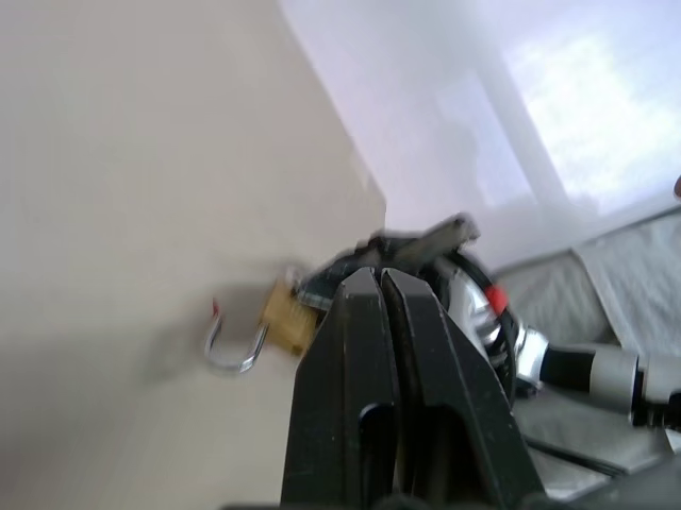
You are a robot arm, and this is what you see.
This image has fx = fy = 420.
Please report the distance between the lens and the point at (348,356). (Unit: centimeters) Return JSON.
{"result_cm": 6.6}
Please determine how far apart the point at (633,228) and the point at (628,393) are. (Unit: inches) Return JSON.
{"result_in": 22.2}
